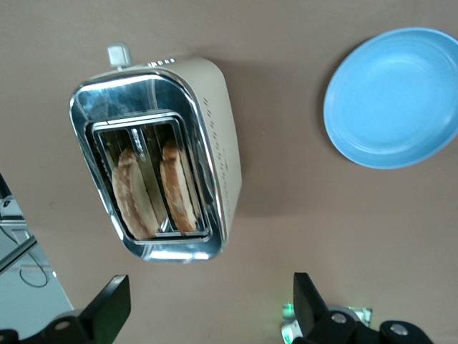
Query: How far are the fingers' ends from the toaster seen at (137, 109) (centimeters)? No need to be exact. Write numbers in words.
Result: twenty centimetres
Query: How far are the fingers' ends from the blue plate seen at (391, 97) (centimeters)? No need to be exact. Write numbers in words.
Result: thirty-nine centimetres
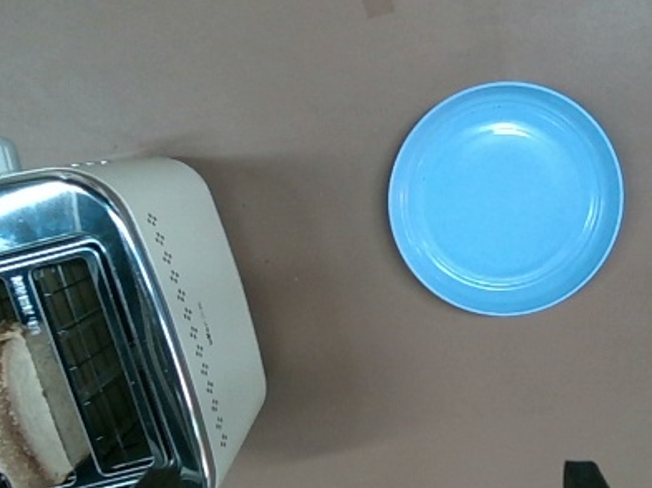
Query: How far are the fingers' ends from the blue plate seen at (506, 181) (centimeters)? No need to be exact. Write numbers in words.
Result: forty-one centimetres
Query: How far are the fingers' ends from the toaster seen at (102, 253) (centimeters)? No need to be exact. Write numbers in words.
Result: twenty-nine centimetres
